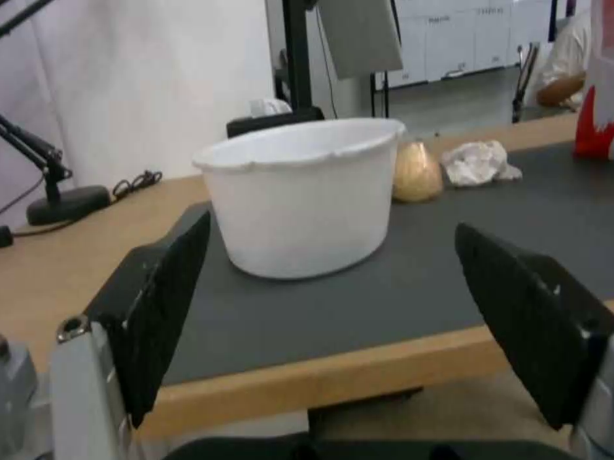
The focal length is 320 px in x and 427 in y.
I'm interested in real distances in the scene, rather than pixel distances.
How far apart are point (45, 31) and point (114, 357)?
930mm

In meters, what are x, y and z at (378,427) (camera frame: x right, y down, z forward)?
(0.256, 0.526, 1.120)

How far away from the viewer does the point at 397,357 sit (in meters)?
0.213

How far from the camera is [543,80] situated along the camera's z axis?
6.092 ft

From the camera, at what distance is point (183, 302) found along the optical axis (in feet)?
0.345

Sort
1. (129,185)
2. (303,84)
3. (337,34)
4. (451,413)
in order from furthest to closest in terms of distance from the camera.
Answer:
(337,34)
(451,413)
(303,84)
(129,185)

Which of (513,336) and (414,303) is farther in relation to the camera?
(414,303)

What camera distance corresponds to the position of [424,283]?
10.75 inches

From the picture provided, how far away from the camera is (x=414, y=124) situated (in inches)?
121.61

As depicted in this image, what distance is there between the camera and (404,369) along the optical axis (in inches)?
8.48

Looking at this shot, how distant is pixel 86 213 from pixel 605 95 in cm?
88.4

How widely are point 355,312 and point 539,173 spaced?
398 mm

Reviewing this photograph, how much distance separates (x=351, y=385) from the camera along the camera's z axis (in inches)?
8.49

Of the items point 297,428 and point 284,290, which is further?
point 297,428

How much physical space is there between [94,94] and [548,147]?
99.5 cm

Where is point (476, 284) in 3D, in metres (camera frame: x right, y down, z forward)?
(0.060, 0.014, 0.112)

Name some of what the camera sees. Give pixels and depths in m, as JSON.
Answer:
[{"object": "white bowl", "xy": [305, 193], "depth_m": 0.263}]

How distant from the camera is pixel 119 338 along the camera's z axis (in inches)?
2.92
